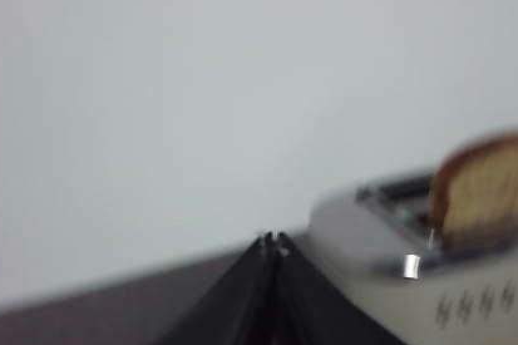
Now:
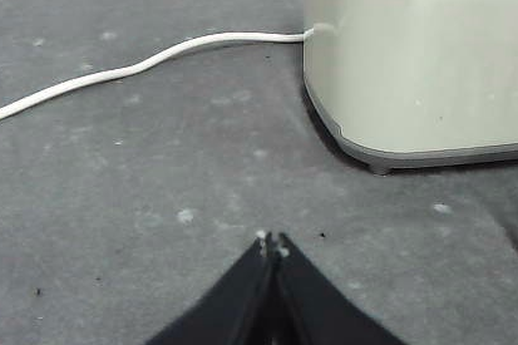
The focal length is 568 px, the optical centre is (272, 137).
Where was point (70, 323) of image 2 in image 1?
out of view
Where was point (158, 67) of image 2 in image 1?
out of view
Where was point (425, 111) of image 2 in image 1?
out of view
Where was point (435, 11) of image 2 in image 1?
out of view
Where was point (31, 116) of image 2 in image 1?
out of view
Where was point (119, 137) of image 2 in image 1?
out of view
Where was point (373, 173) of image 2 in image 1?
out of view
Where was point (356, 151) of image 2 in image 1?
out of view
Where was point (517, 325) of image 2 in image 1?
out of view
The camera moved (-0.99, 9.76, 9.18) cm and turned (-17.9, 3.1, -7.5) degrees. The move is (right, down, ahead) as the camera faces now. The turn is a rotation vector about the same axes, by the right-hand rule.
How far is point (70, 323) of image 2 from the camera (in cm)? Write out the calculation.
Match in image 1: out of view, so can't triangulate
Depth ≈ 26.6 cm
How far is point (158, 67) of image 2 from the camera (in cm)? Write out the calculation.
Match in image 1: out of view, so can't triangulate
Depth ≈ 49.9 cm
